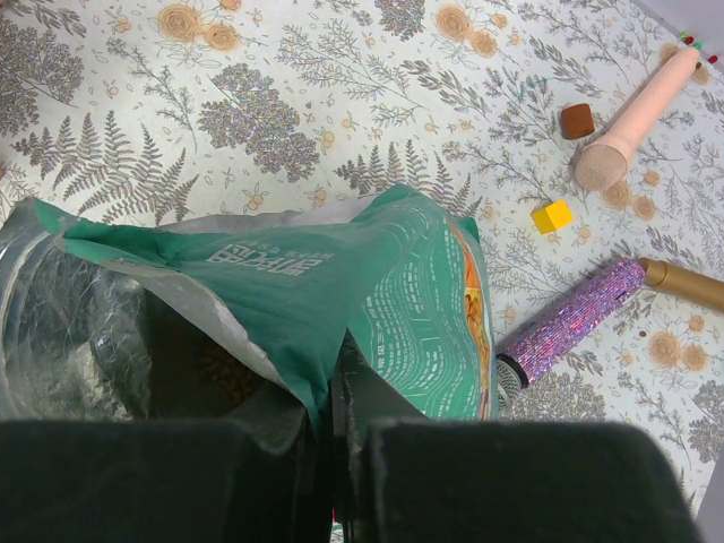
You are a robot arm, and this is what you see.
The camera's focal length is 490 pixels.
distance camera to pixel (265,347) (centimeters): 10.3
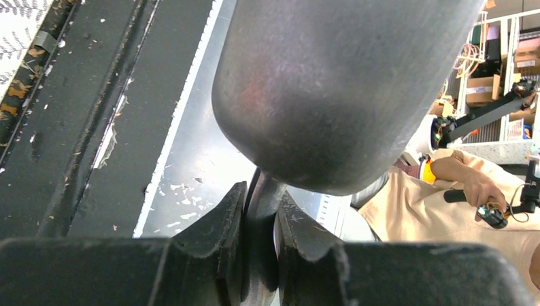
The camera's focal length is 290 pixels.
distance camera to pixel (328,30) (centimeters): 6.6
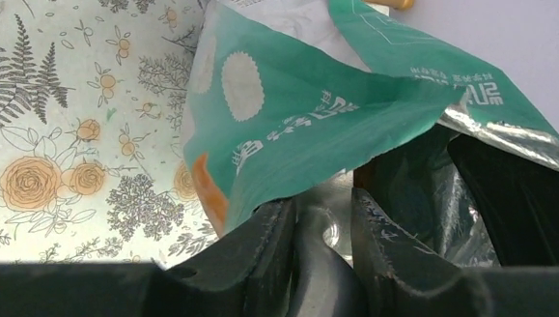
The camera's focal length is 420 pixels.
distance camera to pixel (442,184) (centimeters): 22.3
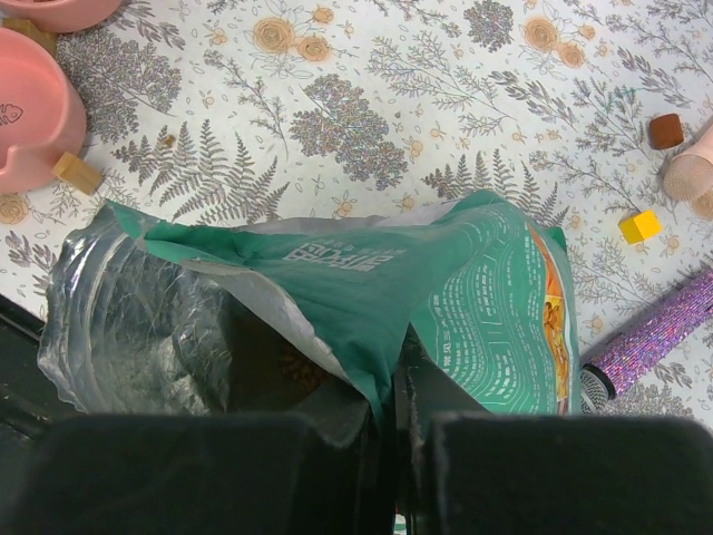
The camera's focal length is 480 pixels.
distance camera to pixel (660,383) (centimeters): 46.9
